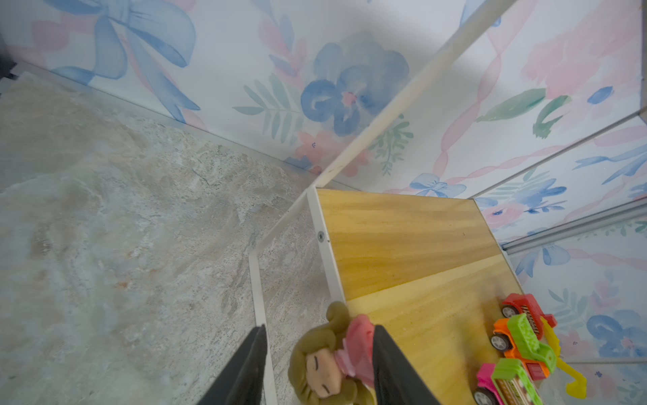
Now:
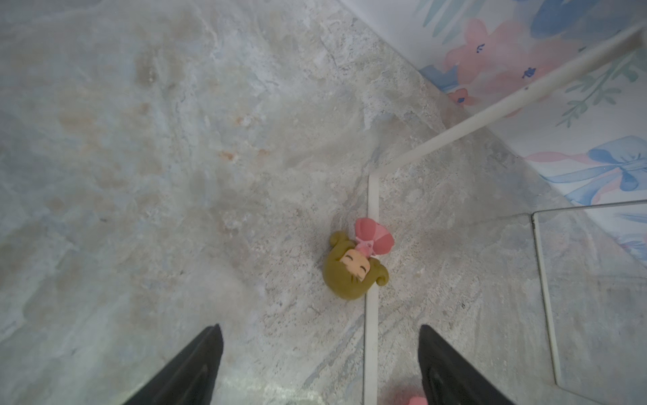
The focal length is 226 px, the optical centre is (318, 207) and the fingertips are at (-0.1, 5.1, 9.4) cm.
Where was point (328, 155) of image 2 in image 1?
[211, 253]
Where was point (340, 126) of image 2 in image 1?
[219, 228]
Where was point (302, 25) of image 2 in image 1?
[175, 164]
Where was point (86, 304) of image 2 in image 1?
out of view
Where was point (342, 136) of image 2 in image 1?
[221, 234]
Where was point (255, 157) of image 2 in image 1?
[148, 277]
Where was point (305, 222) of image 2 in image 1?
[198, 311]
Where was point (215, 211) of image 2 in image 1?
[116, 332]
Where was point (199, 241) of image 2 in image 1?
[104, 361]
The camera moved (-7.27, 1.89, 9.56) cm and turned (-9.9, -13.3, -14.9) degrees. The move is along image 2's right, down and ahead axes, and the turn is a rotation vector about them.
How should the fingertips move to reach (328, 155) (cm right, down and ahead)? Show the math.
Match in image 1: (211, 253)
Lens distortion: small
Without the rotation = (211, 253) rotated by (9.9, 13.3, 14.9) degrees = (268, 192)
Disparity in x = 268 - 328 = -60 px
Pixels from centre = 268 - 318 = -50 px
Depth = (focal length * move right - pixels from centre * move ahead) / disparity = (226 * (-7.27) - (-50) * 9.56) / (-60) = (-1643.02 - (-478)) / (-60) = -1165.02 / (-60) = 19.4 cm
Right of the camera ≈ 0.9 cm
Down from the camera ≈ -4.2 cm
From the fingertips = (right, down, depth) - fingertips = (0.9, -4.2, 19.4) - (-0.1, 5.1, 9.4) = (1.0, -9.3, 10.0) cm
Would closing now pinch that exact spot? no
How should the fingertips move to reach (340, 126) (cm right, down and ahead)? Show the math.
Match in image 1: (219, 228)
Lens distortion: small
Without the rotation = (219, 228) rotated by (9.9, 13.3, 14.9) degrees = (279, 171)
Disparity in x = 279 - 340 = -61 px
Pixels from centre = 279 - 318 = -39 px
Depth = (focal length * move right - pixels from centre * move ahead) / disparity = (226 * (-7.27) - (-39) * 9.56) / (-61) = (-1643.02 - (-372.84)) / (-61) = -1270.18 / (-61) = 20.8 cm
Right of the camera ≈ 2.1 cm
Down from the camera ≈ -6.9 cm
From the fingertips = (right, down, depth) - fingertips = (2.1, -6.9, 20.8) - (-0.1, 5.1, 9.4) = (2.2, -12.0, 11.4) cm
Would closing now pinch that exact spot? no
